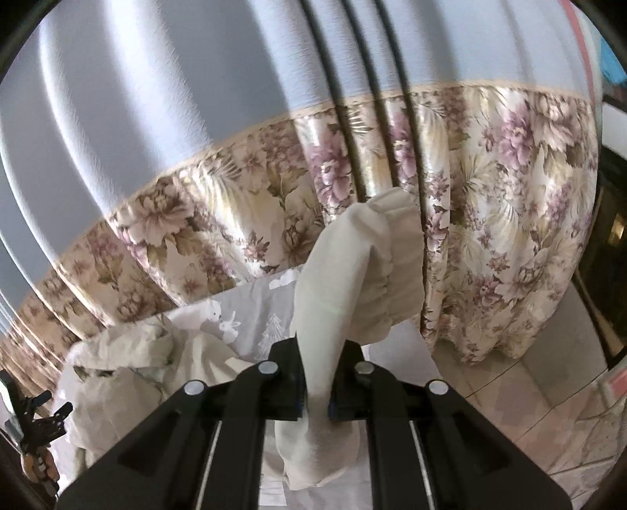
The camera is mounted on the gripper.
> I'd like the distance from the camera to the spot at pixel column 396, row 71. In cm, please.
28.2cm.
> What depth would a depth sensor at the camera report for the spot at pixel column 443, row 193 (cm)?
40.5cm.
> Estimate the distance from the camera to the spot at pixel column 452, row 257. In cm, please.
60.8cm.
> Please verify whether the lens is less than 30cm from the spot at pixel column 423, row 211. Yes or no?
No.
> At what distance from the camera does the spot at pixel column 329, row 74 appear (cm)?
27.8cm.
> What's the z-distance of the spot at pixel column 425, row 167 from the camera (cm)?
38.7cm.
